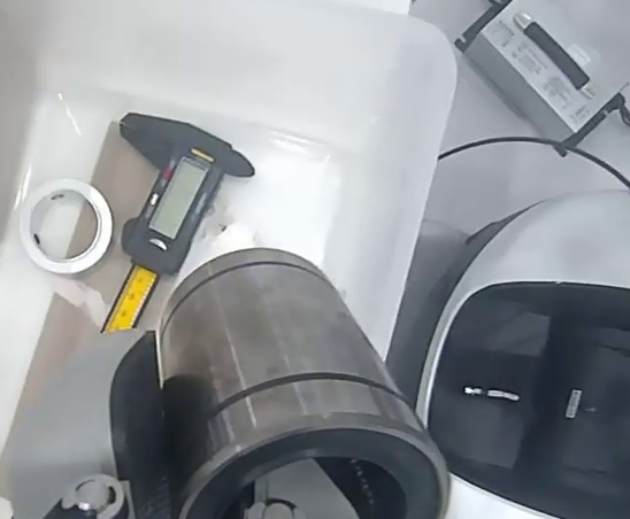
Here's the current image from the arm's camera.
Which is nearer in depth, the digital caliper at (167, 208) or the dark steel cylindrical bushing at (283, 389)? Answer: The dark steel cylindrical bushing
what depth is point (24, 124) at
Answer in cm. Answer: 28.5 cm
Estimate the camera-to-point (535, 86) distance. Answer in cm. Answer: 108.9 cm
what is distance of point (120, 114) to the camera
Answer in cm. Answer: 30.2 cm
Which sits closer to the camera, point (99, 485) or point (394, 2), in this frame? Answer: Point (99, 485)
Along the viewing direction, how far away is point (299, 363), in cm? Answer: 10.9 cm
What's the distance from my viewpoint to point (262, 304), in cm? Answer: 12.4 cm
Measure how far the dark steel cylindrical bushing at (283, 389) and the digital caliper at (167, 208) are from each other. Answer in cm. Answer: 20.0 cm
